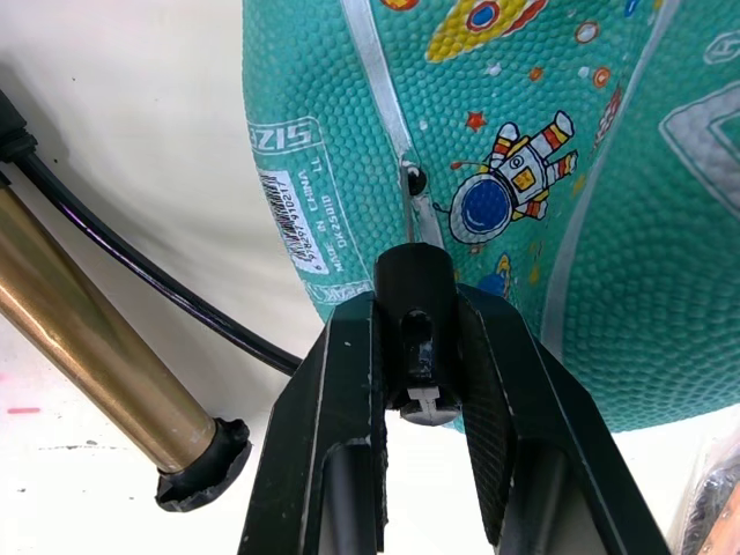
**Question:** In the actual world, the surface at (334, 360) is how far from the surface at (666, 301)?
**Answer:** 5.8 centimeters

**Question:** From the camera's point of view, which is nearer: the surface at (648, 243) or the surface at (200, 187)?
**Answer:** the surface at (648, 243)

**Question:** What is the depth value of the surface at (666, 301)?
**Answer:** 7.8 centimeters

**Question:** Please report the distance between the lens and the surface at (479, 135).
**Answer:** 10.8 centimeters

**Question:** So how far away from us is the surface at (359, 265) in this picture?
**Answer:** 12.4 centimeters

